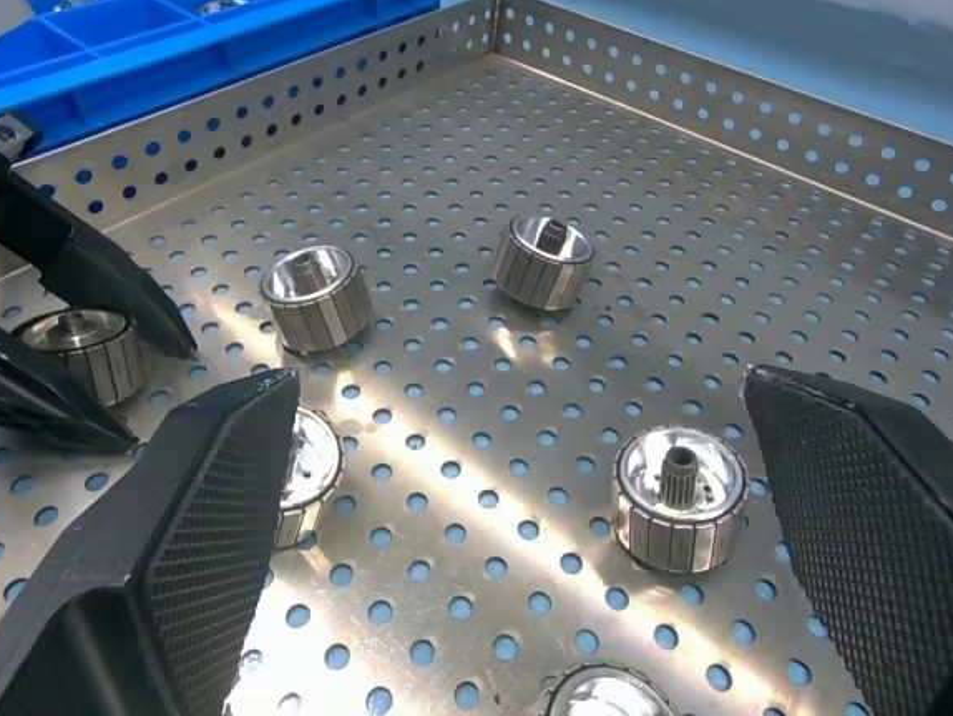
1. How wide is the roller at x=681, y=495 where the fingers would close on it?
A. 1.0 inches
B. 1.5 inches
B. 1.5 inches
